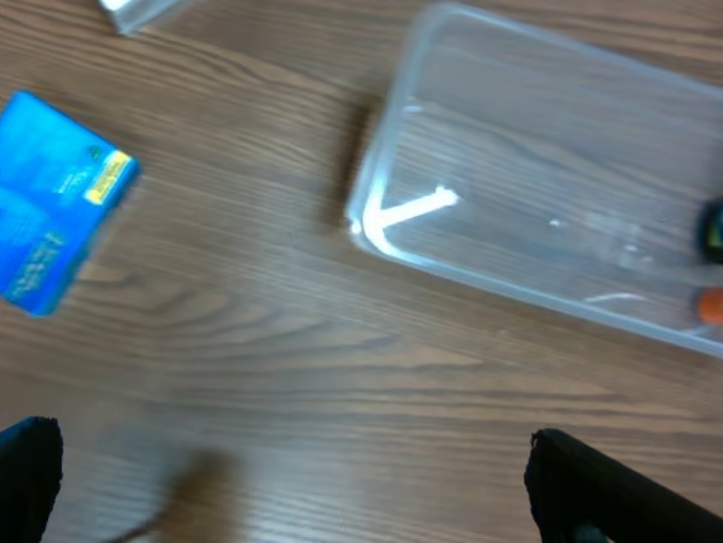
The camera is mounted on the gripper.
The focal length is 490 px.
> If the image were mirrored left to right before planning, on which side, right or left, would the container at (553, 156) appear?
left
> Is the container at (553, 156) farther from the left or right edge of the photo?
left
